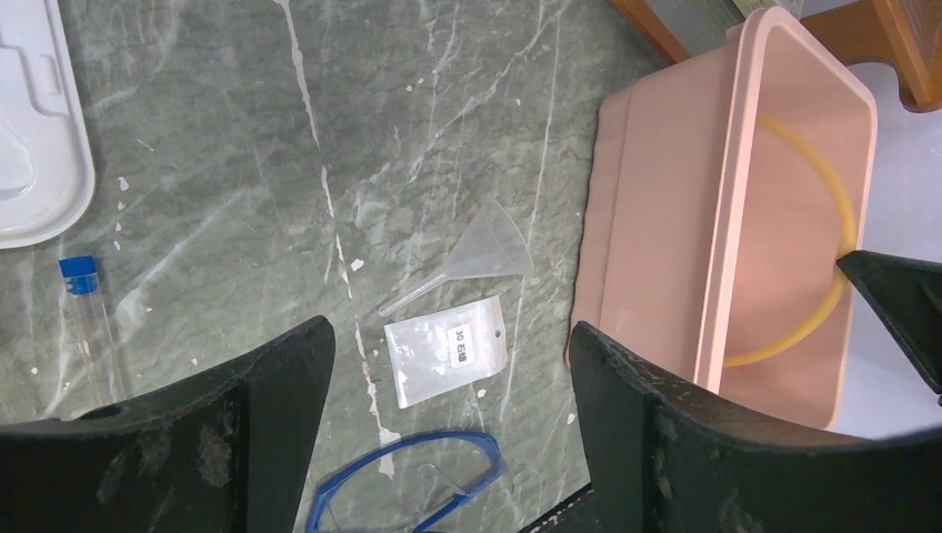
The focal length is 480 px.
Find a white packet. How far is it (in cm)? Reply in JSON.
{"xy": [449, 343], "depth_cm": 34.4}
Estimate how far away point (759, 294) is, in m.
0.451
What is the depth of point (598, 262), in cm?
37.9
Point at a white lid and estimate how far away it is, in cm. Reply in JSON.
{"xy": [47, 171], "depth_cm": 20.7}
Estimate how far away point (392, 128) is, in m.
0.313
